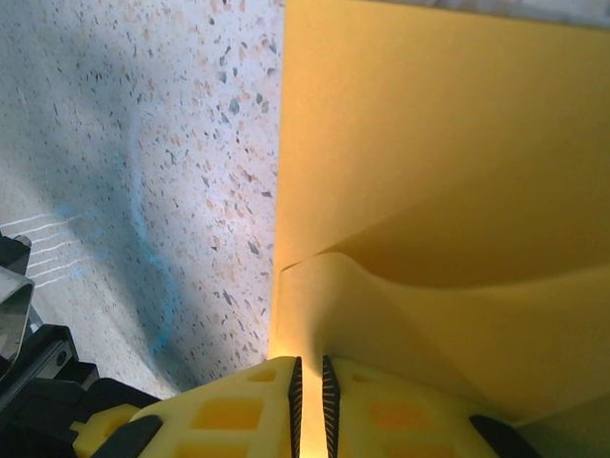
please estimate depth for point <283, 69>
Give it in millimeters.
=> 73 millimeters
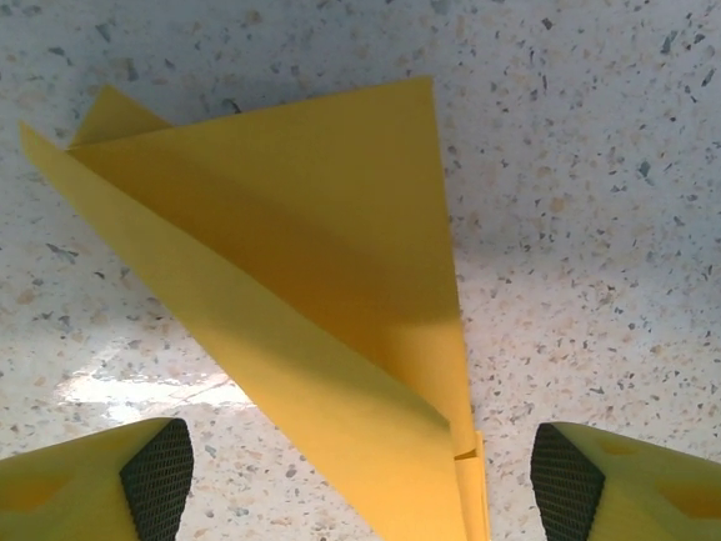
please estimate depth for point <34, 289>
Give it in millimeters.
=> 111 millimeters
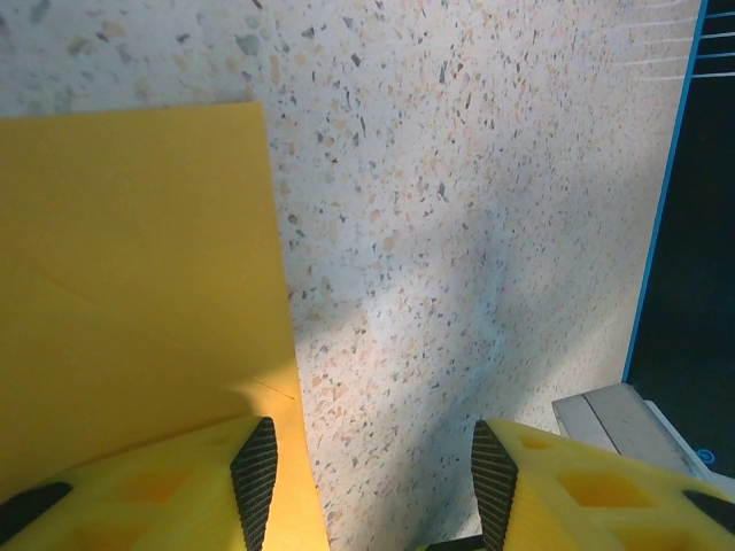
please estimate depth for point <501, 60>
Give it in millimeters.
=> 144 millimeters
